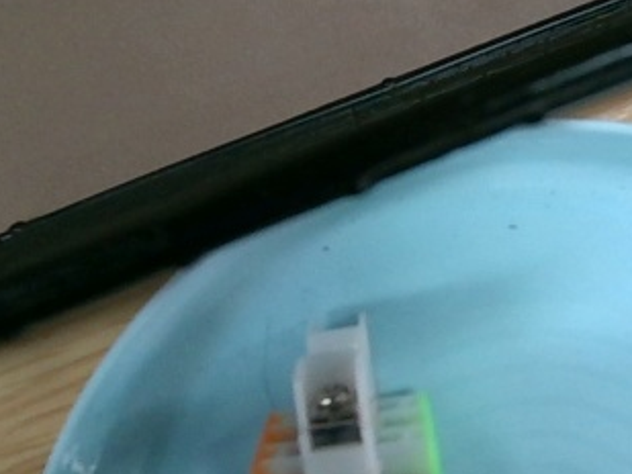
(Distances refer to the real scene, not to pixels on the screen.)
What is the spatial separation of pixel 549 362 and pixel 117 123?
0.20 meters

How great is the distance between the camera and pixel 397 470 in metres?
0.13

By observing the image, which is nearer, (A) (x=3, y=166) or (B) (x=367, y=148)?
(B) (x=367, y=148)

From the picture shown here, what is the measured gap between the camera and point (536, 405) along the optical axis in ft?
0.50

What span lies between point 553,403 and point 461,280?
3.2 centimetres

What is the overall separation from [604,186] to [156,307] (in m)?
0.08

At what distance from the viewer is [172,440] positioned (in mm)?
153

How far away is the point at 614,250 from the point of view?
144mm

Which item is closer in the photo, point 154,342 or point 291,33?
point 154,342

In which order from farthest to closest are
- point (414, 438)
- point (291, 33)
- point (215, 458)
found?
point (291, 33), point (215, 458), point (414, 438)

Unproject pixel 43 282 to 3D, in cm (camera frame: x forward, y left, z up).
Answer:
(15.0, 4.7, -0.8)

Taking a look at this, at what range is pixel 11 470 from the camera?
6.23 inches

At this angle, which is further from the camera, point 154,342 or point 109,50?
point 109,50

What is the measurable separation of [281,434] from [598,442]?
0.06 metres

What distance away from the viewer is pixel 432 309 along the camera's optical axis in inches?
5.84

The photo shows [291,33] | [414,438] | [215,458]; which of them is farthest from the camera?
[291,33]

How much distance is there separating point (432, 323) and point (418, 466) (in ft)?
0.10

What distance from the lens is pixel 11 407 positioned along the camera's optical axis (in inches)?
6.14

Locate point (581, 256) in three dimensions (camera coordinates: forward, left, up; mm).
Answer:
(145, -50, -4)

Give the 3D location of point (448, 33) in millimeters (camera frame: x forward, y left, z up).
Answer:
(295, -50, 76)

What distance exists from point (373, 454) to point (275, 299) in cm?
3.6

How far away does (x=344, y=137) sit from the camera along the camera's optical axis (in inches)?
5.65

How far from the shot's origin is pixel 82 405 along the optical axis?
0.14m
